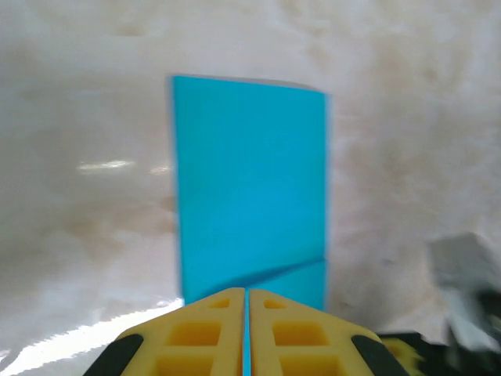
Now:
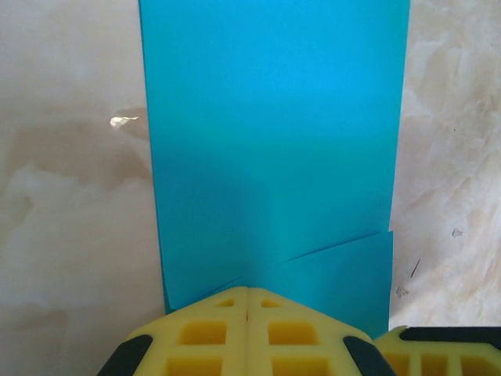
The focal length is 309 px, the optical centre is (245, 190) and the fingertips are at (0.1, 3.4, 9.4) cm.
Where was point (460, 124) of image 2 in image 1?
[377, 186]
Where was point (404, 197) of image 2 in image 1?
[338, 236]
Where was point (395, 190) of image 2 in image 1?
[331, 230]
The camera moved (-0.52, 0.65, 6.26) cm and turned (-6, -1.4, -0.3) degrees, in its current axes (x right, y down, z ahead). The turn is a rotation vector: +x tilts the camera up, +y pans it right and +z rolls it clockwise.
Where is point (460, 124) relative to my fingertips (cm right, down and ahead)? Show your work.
Match in image 1: (377, 186)
Lens distortion: small
Corrected for the turn = (377, 186) rotated by (6, 1.4, 0.3) degrees = (387, 154)
Disparity in x = 387 - 460 = -73 px
Pixels from centre = 387 - 245 = 142 px
Depth = (focal length * move right - pixels from centre * move ahead) / disparity = (309 * (-0.52) - 142 * 6.26) / (-73) = (-160.68 - 888.92) / (-73) = -1049.6 / (-73) = 14.4 cm
Right of the camera: about 10.2 cm
Down from the camera: about -3.1 cm
From the fingertips = (right, down, depth) - fingertips = (10.2, -3.1, 14.4) - (0.1, 3.4, 9.4) = (10.1, -6.5, 5.0) cm
Between the fingers? no
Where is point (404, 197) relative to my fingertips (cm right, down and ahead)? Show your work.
Match in image 1: (338, 236)
Lens distortion: small
Corrected for the turn = (338, 236) rotated by (6, 1.4, 0.3) degrees = (345, 204)
Disparity in x = 345 - 404 = -59 px
Pixels from centre = 345 - 245 = 100 px
Depth = (focal length * move right - pixels from centre * move ahead) / disparity = (309 * (-0.52) - 100 * 6.26) / (-59) = (-160.68 - 626) / (-59) = -786.68 / (-59) = 13.3 cm
Right of the camera = (x - centre x) * depth / focal length = (404 - 245) * 13.3 / 309 = 6.8 cm
Down from the camera = (y - centre y) * depth / focal length = (197 - 190) * 13.3 / 309 = 0.3 cm
From the fingertips = (right, down, depth) - fingertips = (6.8, 0.3, 13.3) - (0.1, 3.4, 9.4) = (6.7, -3.1, 3.9) cm
Between the fingers? no
